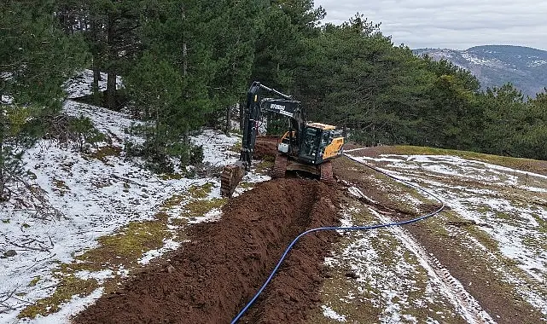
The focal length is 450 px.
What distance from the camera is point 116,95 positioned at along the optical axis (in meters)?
22.4

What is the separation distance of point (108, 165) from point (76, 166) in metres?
1.09

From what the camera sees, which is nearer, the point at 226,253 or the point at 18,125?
the point at 18,125

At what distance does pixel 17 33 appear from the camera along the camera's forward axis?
28.6 feet

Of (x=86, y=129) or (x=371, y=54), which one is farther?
(x=371, y=54)

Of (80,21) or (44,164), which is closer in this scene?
(44,164)

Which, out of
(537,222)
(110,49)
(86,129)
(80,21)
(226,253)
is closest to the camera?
(226,253)

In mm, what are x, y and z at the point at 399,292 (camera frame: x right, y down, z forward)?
(2527, 2621, 9031)

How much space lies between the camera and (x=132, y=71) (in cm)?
1376

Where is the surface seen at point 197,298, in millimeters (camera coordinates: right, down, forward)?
(-1289, 2325, 7660)

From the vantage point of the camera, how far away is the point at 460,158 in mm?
26578

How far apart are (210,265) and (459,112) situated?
30.9 m

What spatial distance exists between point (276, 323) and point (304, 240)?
149 inches

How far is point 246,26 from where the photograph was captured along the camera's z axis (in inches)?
869

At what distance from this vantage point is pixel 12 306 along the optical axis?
276 inches

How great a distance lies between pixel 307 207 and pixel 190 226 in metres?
4.09

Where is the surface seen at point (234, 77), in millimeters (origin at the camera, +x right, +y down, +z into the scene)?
(-1779, -3848, 20453)

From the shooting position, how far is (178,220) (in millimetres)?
11445

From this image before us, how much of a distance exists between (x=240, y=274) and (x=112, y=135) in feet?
33.4

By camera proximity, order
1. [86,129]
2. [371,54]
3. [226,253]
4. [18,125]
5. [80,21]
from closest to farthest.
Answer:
[18,125] → [226,253] → [86,129] → [80,21] → [371,54]

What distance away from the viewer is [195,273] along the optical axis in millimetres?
8539

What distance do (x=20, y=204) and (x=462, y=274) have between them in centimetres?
1026

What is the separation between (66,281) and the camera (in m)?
7.92
